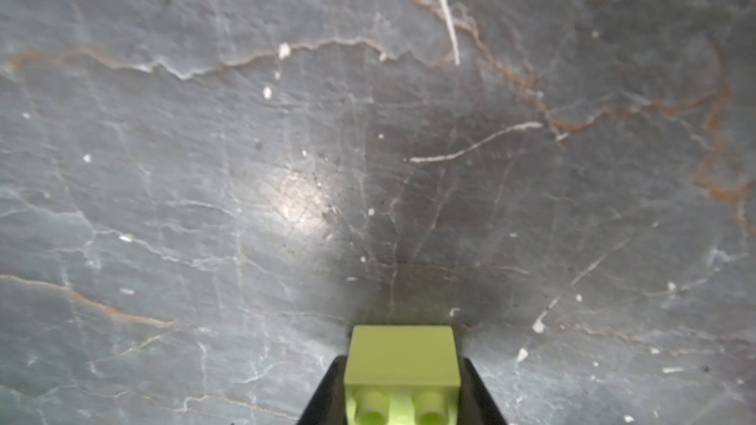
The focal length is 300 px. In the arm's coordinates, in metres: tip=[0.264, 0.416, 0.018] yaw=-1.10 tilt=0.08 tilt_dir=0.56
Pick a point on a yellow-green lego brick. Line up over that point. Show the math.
Yellow-green lego brick: at (402, 350)
Where the gripper would land: (408, 370)
Error right in the image ≈ -0.002 m
Error up in the image ≈ 0.012 m
Image right, in the arm's axes = (cos(yaw), sin(yaw)) = (cos(-1.10), sin(-1.10)) = (0.454, -0.891)
Image up, in the arm's axes = (-sin(yaw), cos(yaw)) = (0.891, 0.454)
Move = error right × image right + error up × image up = -0.002 × (0.454, -0.891) + 0.012 × (0.891, 0.454) = (0.010, 0.007) m
New position = tip + move = (0.264, 0.416) + (0.010, 0.007) = (0.274, 0.423) m
Length of the move = √(0.010² + 0.007²) = 0.012 m
Lined up before the move (within 0.02 m)? 0.012 < 0.02, so yes
